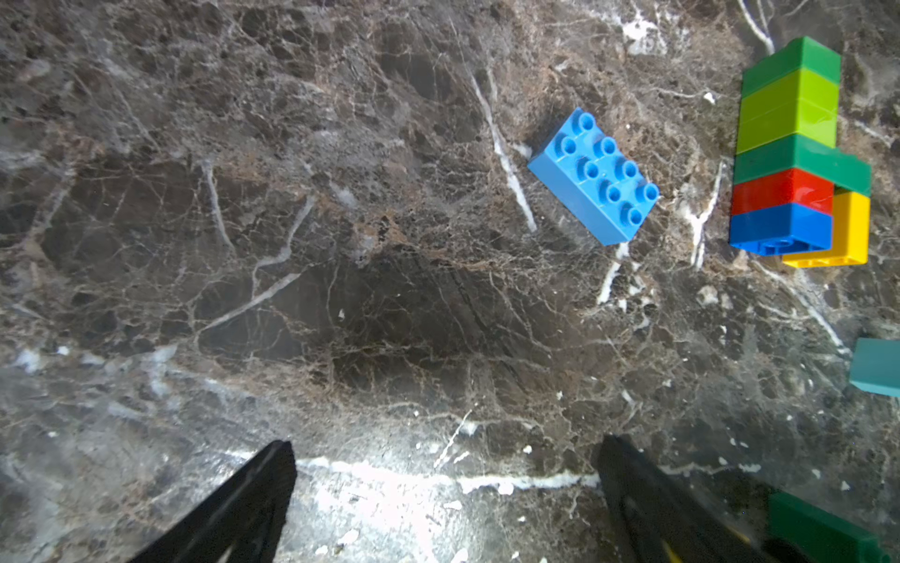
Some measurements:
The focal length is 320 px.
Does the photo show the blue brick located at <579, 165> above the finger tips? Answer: yep
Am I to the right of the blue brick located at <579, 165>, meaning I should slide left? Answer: nope
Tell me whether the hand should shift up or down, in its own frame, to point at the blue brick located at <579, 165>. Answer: up
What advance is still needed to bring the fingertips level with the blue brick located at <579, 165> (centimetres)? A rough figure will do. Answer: about 10 centimetres
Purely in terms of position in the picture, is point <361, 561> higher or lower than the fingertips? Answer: lower
